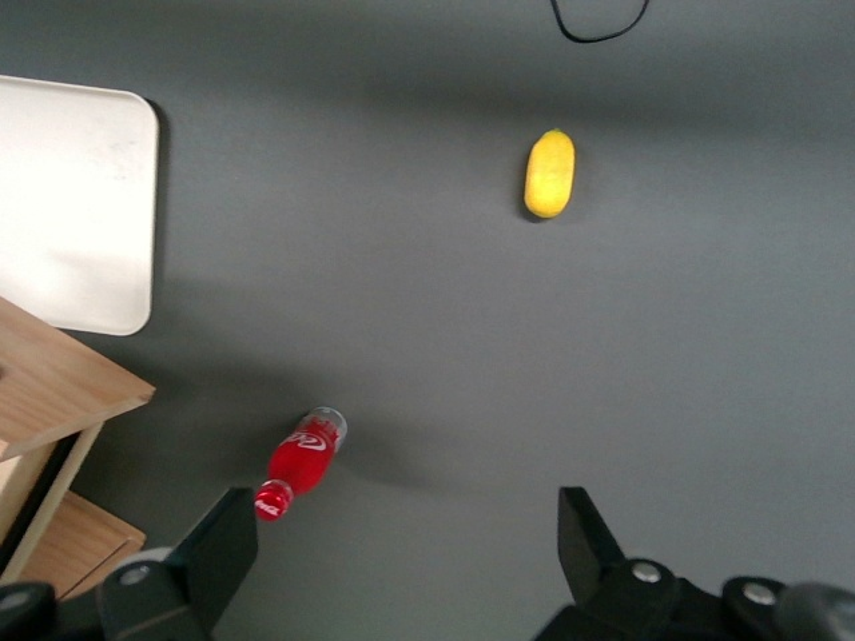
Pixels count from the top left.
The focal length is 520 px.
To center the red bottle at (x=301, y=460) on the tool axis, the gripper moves 115 mm left and 117 mm down.
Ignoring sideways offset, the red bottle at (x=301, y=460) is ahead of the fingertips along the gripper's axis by 310 mm.
